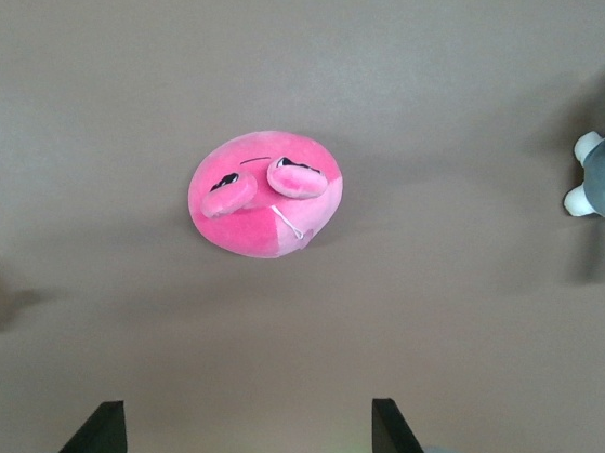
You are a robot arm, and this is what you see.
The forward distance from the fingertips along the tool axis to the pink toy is 28.9 cm.
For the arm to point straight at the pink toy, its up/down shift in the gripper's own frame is 9.2 cm up.
